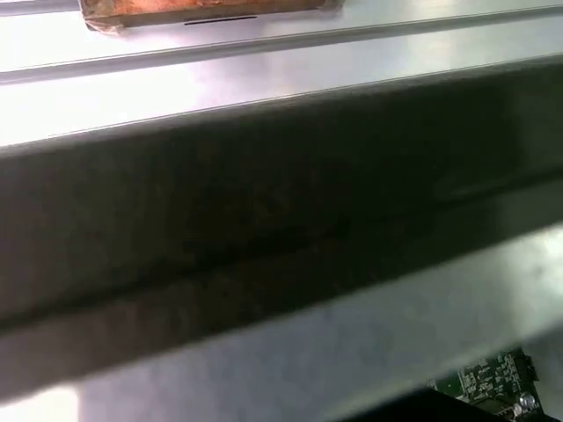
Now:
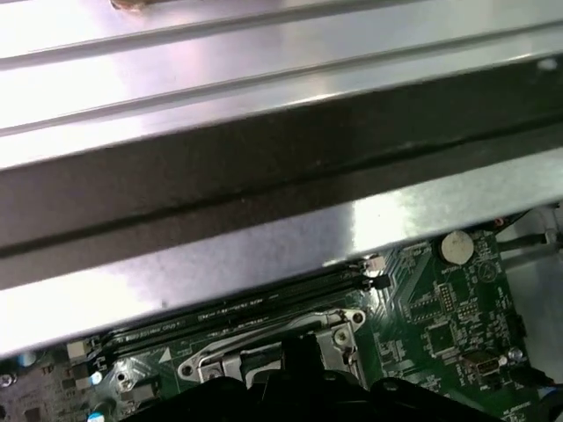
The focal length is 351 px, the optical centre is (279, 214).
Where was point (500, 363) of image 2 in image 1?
[516, 413]
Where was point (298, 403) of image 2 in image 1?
out of view
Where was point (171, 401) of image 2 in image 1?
on the gripper
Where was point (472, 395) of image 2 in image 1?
out of view
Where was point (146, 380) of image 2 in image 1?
out of view
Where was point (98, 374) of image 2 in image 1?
out of view
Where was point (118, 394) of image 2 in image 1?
out of view
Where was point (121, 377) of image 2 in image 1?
out of view
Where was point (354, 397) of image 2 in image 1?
on the gripper
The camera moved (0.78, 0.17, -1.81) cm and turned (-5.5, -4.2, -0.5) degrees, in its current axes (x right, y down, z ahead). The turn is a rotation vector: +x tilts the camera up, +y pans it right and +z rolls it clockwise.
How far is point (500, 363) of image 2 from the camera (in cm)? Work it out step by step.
Same point in image 1: (516, 413)
Lens distortion: small
Corrected for the turn = (516, 413) rotated by (5.5, 4.2, 0.5) degrees = (541, 382)
Disparity in x = 541 - 500 = 41 px
Pixels from centre = 541 - 279 = 262 px
Depth = (focal length × move right - pixels from centre × move ahead) / disparity = (351 × 0.78 - 262 × (-1.81)) / 41 = (273.78 - (-474.22)) / 41 = 748 / 41 = 18.2 cm
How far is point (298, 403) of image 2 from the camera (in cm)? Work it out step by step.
Same point in image 1: out of view, so can't triangulate
Depth ≈ 8.8 cm
